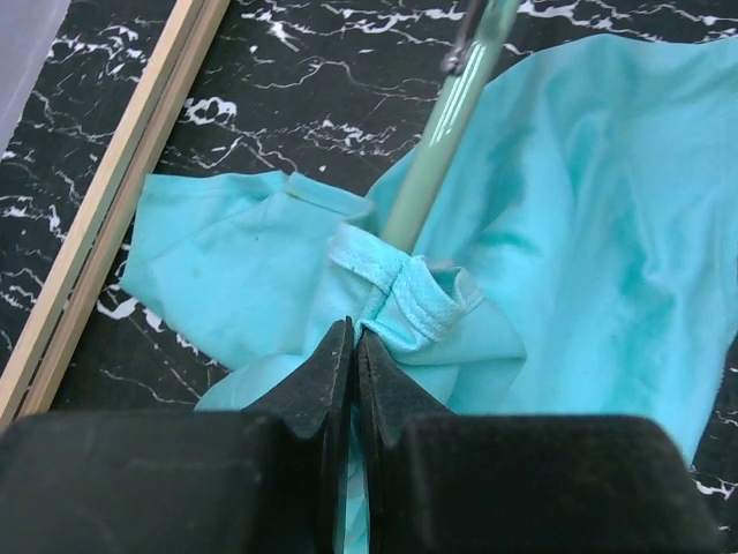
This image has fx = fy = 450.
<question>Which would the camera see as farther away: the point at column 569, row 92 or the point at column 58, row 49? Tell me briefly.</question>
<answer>It's the point at column 58, row 49.</answer>
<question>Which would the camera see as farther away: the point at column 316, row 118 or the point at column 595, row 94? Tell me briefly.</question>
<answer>It's the point at column 316, row 118.</answer>
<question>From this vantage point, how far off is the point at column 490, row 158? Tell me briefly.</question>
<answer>I'd say 0.312 m.</answer>
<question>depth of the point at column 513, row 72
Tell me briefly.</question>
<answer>0.311 m.</answer>
